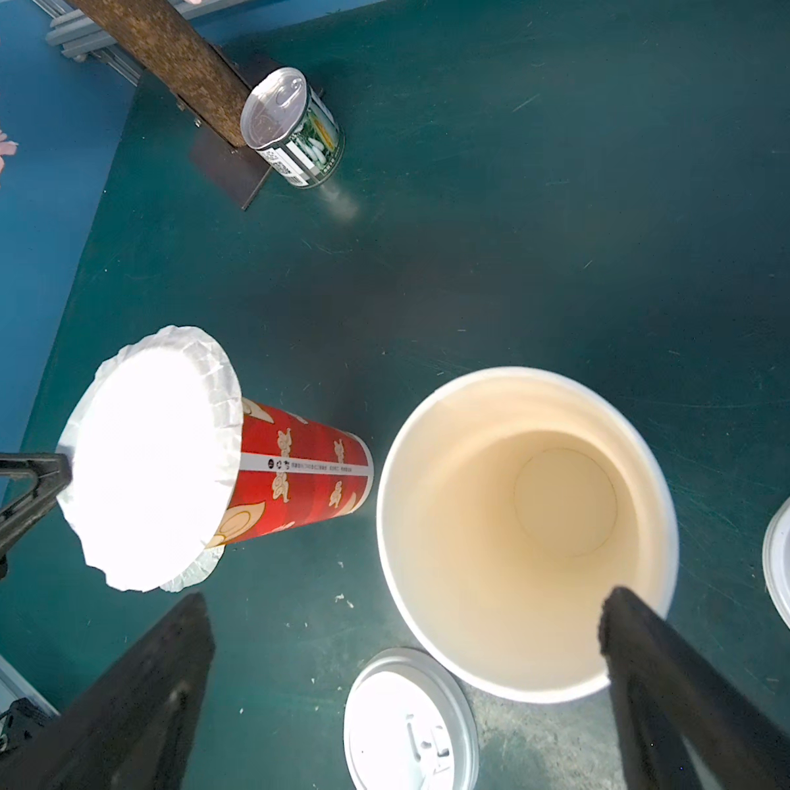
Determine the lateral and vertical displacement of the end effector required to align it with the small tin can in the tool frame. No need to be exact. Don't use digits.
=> left by nine centimetres, up by nine centimetres
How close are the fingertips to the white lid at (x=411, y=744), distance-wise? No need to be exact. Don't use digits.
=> twenty-five centimetres
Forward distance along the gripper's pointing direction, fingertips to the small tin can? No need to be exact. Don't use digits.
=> thirty-seven centimetres
